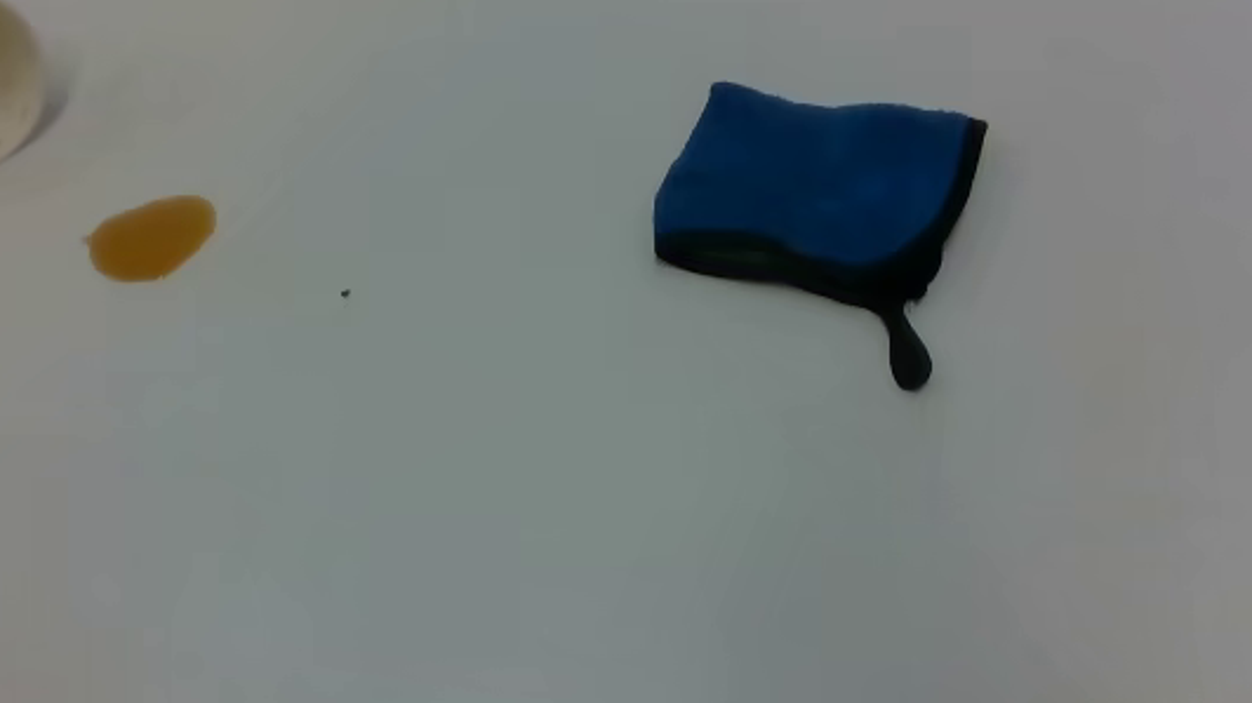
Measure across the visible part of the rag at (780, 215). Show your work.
Actual size ≈ 11.8 cm
Edges: (659, 188), (941, 253)
Size in the image = √((941 − 659)² + (253 − 188)²) = 289 px
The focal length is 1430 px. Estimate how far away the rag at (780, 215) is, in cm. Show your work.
Distance = focal length × actual size ÷ size in the image = 1430 × 11.8 ÷ 289 = 58.4 cm
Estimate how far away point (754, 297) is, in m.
0.586
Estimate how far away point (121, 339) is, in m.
0.601
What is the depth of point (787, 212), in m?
0.593
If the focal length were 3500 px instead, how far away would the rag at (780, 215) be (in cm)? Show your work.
Distance = focal length × actual size ÷ size in the image = 3500 × 11.8 ÷ 289 = 142.9 cm
